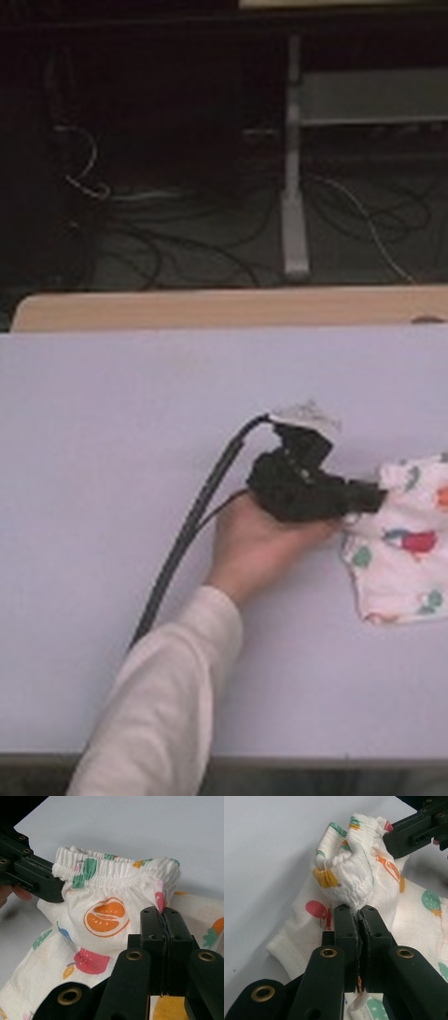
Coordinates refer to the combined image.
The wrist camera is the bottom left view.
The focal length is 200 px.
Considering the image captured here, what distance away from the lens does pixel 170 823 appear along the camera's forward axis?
8.70 inches

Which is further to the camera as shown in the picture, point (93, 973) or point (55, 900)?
point (55, 900)

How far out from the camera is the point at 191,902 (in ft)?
0.409

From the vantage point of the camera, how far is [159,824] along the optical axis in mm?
230

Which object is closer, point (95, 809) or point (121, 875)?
point (121, 875)

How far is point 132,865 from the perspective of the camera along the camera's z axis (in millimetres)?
132

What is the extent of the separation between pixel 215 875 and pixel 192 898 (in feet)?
0.137

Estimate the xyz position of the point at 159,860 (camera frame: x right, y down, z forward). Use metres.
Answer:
(0.028, -0.028, 0.119)

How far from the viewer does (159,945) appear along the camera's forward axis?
0.244ft

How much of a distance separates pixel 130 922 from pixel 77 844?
220 mm

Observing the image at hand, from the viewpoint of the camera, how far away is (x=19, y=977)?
0.639 feet

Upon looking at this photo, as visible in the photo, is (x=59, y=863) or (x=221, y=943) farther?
(x=59, y=863)

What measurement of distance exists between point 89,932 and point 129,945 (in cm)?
4.8

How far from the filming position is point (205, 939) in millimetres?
117

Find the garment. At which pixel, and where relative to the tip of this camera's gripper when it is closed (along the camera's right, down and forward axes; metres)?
[103, 917], offset (-0.028, -0.003, 0.016)

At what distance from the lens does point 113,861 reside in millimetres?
139

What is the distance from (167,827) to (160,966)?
0.612 feet

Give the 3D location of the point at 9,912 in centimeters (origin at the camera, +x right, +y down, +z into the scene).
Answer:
(-13.2, 0.5, 28.3)
